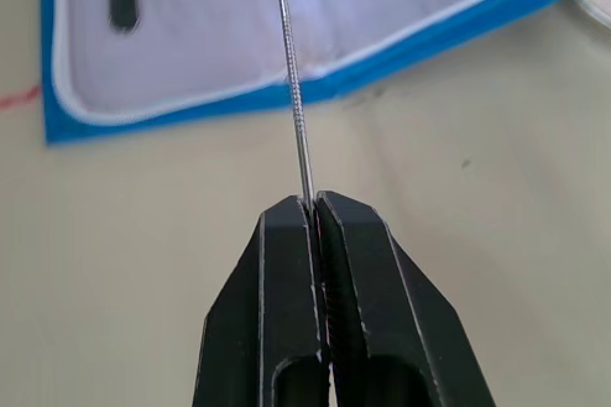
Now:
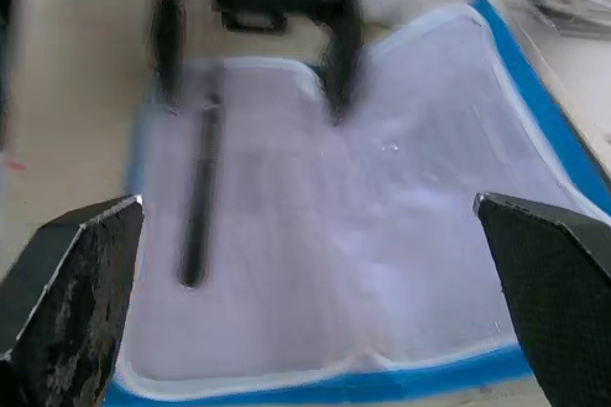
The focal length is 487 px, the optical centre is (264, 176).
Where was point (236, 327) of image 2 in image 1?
[172, 59]
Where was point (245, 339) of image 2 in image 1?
[182, 68]
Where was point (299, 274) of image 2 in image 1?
[229, 6]
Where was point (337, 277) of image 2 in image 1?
[265, 4]
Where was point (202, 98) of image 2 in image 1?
out of view
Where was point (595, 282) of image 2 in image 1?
on the gripper
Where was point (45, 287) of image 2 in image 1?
on the gripper
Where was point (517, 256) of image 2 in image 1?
on the gripper
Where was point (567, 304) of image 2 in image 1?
on the gripper
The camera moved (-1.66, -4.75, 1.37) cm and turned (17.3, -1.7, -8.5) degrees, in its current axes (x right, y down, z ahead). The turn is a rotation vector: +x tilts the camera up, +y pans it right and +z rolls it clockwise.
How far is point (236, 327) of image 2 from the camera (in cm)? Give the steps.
Match in image 1: (172, 59)
Lens distortion: small
With the camera's turn undone = (172, 59) rotated by (-17.3, 1.7, 8.5) degrees = (196, 197)
Shift in y = 197 - 327 = -130 px
Pixels from centre = 197 - 176 = 21 px
Depth = (focal length * move down - pixels from centre * move ahead) / shift = (487 * (-4.75) - 21 * 1.37) / (-130) = (-2313.25 - 28.77) / (-130) = -2342.02 / (-130) = 18.0 cm
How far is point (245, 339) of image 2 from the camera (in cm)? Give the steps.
Match in image 1: (182, 68)
Lens distortion: small
With the camera's turn undone = (182, 68) rotated by (-17.3, 1.7, 8.5) degrees = (204, 207)
Shift in y = 207 - 339 = -132 px
Pixels from centre = 207 - 176 = 31 px
Depth = (focal length * move down - pixels from centre * move ahead) / shift = (487 * (-4.75) - 31 * 1.37) / (-132) = (-2313.25 - 42.47) / (-132) = -2355.72 / (-132) = 17.8 cm
